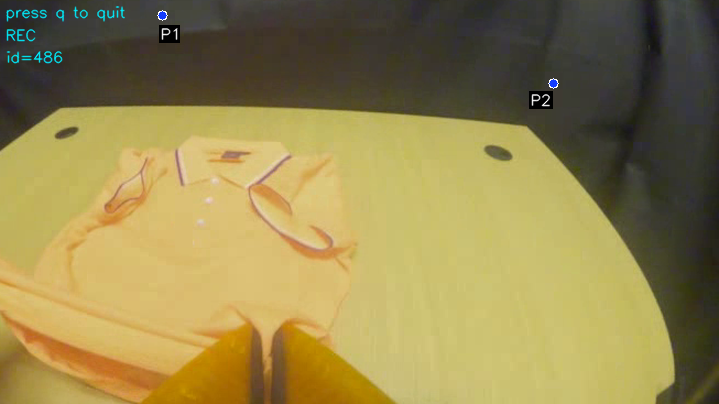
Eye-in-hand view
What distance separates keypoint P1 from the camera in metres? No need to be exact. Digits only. 0.51
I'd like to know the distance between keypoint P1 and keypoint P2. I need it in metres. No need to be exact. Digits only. 0.82
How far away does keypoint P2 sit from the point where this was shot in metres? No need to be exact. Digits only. 0.64
